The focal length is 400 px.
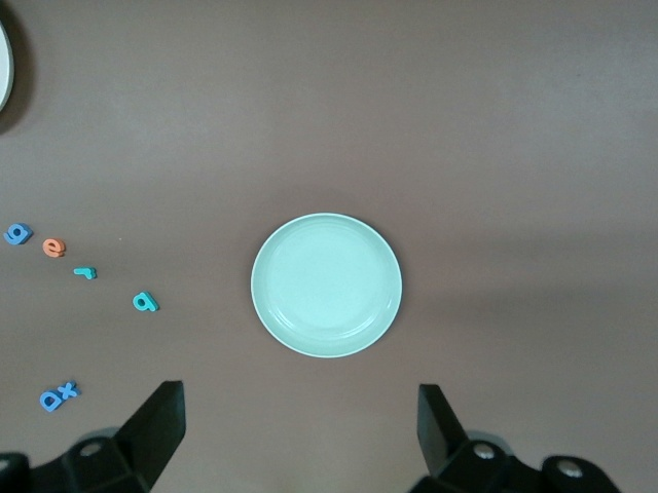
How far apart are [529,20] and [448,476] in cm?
53.2

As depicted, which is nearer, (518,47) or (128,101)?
(518,47)

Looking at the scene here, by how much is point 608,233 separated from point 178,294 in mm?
583

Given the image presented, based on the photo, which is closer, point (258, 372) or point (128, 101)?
point (128, 101)

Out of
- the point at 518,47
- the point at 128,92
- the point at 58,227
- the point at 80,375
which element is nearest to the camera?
the point at 518,47

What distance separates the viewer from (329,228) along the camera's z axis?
0.52 metres

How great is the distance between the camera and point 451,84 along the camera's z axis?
484mm

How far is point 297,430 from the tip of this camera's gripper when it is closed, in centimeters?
48.5

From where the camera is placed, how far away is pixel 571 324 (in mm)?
537

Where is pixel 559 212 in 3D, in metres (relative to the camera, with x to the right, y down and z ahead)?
(0.293, -0.046, 0.507)

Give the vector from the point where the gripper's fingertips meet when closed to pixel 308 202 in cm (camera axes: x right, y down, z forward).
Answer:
(-1.9, -11.9, 36.1)

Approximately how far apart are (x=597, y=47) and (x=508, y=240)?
0.814ft

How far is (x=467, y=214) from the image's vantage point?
1.690ft

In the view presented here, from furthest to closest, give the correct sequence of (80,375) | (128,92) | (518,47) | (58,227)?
(80,375) > (58,227) > (128,92) > (518,47)

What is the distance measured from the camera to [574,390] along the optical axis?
55.6 cm

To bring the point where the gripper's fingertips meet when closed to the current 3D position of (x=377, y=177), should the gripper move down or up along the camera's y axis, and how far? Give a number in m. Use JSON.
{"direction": "up", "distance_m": 0.151}

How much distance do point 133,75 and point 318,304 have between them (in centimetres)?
38.2

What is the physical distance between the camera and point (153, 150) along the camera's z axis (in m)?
0.52

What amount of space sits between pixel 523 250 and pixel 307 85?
13.76 inches

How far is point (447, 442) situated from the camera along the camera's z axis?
0.11 m

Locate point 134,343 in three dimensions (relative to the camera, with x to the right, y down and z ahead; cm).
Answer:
(-29.1, 14.1, 58.3)

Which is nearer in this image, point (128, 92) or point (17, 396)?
point (128, 92)

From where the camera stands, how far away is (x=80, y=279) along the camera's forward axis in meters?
0.57

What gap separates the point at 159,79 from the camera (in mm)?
502

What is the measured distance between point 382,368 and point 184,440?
33.0 centimetres

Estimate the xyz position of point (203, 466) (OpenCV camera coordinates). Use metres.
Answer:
(-0.202, 0.345, 0.621)

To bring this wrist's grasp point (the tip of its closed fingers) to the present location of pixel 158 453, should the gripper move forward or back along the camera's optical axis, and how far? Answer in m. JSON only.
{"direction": "back", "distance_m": 0.036}
